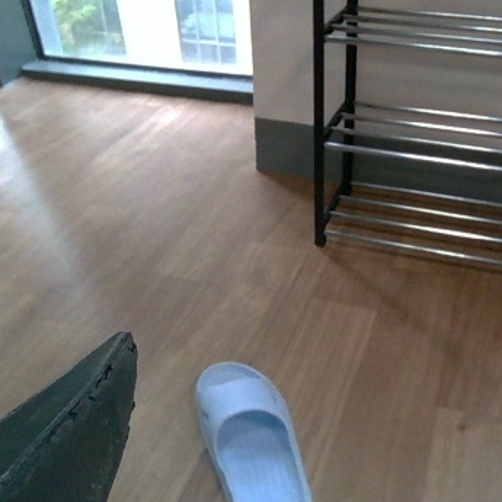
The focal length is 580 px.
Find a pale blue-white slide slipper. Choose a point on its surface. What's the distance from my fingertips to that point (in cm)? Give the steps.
Where the fingertips would meet: at (374, 352), depth ≈ 10.0 cm
Pale blue-white slide slipper: at (246, 425), depth ≈ 68.9 cm
Forward = object depth - fingertip depth = 68.9 - 10.0 = 58.9 cm
Right of the fingertips ≈ -10.6 cm
Down from the fingertips ≈ 22.0 cm
Distance = √(forward² + right² + down²) = √(58.9² + (-10.6)² + 22.0²) = 63.8 cm
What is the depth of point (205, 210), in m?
1.104
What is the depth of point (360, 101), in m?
1.159
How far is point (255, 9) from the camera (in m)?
1.132
